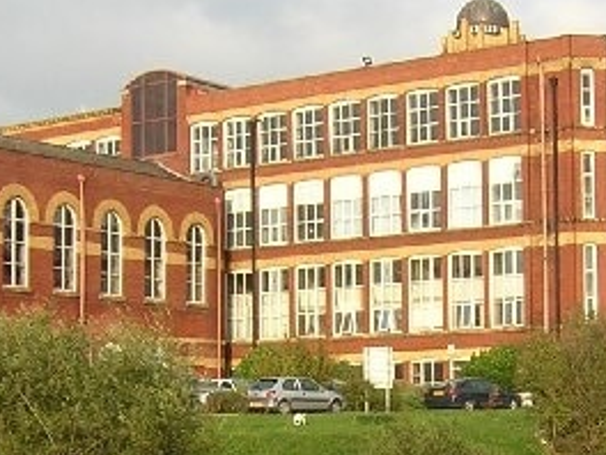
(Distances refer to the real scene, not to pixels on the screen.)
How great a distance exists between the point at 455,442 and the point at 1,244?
25.9 m

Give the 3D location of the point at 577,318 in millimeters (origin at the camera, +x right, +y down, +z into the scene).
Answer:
(8991, 2959, 53351)

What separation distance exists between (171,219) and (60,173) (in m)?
7.00

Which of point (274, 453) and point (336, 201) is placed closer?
point (274, 453)

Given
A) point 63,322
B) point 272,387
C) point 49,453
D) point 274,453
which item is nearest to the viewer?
point 49,453

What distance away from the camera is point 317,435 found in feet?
149

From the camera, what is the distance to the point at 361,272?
7875cm

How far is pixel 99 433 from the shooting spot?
21.9 m

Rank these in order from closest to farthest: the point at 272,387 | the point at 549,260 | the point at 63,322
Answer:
the point at 63,322
the point at 272,387
the point at 549,260

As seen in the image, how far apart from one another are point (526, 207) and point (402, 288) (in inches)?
289

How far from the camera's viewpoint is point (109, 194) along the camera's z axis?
220 ft

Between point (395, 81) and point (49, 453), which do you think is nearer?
point (49, 453)

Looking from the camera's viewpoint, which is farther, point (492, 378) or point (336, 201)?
point (336, 201)

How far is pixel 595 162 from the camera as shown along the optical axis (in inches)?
2864

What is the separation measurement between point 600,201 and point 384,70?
12.8 meters

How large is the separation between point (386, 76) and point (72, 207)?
19.6 m

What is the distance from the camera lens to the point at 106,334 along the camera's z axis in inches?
982

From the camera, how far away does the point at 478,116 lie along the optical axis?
75840 millimetres

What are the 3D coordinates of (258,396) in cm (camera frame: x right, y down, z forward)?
(-158, 593, 5772)

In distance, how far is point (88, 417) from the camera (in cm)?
2214

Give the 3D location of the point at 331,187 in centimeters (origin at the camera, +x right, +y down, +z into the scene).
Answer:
(140, -194, 8004)

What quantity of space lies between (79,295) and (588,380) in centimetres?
2246

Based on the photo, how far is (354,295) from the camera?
79.0 m
